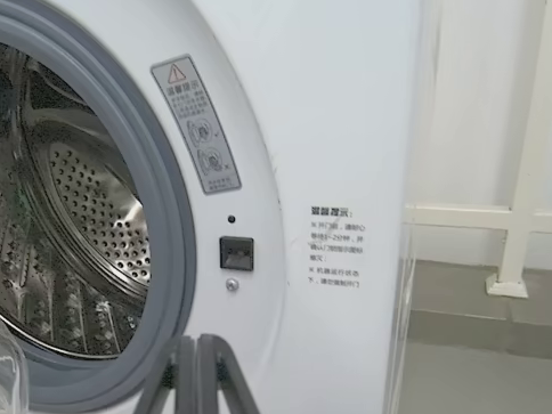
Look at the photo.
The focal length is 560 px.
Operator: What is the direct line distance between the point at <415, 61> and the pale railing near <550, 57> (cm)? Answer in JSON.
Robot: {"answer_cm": 81.4}
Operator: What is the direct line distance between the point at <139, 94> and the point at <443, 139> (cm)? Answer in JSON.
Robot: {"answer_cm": 88.4}
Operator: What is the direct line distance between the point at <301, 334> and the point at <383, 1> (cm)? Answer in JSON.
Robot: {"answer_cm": 18.2}
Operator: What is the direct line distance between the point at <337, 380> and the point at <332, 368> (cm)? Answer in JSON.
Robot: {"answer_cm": 0.8}
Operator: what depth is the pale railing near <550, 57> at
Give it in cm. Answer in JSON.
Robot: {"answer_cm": 99.3}
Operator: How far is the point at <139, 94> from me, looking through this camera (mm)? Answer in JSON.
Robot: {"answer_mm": 334}
